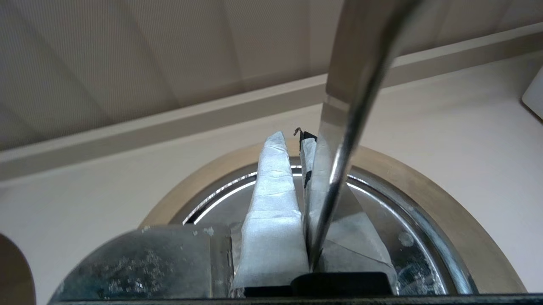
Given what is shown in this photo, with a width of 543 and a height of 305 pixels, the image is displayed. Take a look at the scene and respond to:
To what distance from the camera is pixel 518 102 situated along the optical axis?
0.276 metres

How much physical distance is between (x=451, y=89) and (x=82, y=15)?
1.169 ft

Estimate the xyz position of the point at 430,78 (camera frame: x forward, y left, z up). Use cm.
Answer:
(30.8, -17.8, 8.6)

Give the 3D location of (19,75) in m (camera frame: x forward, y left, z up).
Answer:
(0.237, 0.221, 0.068)

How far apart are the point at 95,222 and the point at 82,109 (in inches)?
4.61

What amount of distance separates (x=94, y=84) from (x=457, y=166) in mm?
344

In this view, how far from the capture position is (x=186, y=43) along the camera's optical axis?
24.9cm

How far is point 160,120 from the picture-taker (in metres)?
0.278

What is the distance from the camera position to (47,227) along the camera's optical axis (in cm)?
24.4

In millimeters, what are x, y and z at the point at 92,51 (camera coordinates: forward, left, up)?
(236, 157, 89)

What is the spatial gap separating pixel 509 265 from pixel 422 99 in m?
0.170

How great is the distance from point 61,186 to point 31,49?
128 millimetres

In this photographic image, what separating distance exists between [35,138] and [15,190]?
0.183 feet

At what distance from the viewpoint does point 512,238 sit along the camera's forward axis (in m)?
0.201

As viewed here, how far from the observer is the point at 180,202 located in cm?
24.3

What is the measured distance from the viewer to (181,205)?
24.1cm

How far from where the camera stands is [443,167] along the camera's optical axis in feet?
0.796

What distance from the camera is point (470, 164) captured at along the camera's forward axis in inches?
9.49
